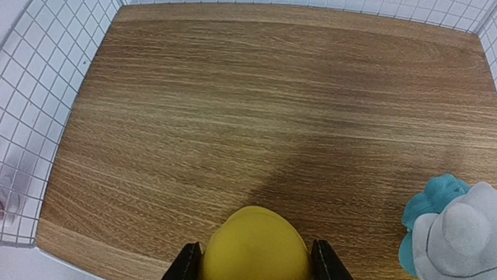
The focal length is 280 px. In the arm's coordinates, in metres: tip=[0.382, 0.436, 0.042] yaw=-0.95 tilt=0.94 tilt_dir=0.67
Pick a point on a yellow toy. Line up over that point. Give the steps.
Yellow toy: pixel (257, 260)
Spot straight below the gripper: (255, 256)
Offset right in the image ≈ 0.002 m
Offset up in the image ≈ 0.000 m
Image right, in the arm's axes = (cos(yaw), sin(yaw)) = (cos(-0.95), sin(-0.95)) = (0.582, -0.813)
Image up, in the arm's axes = (-sin(yaw), cos(yaw)) = (0.813, 0.582)
Move = offset right × image right + offset up × image up = 0.002 × (0.582, -0.813) + 0.000 × (0.813, 0.582) = (0.001, -0.002) m
New position = tip + move = (0.382, 0.436) + (0.001, -0.002) = (0.383, 0.434) m
Distance to move = √(0.001² + (-0.002)²) = 0.002 m
Lined up before moving (within 0.02 m)? 0.002 < 0.02, so yes
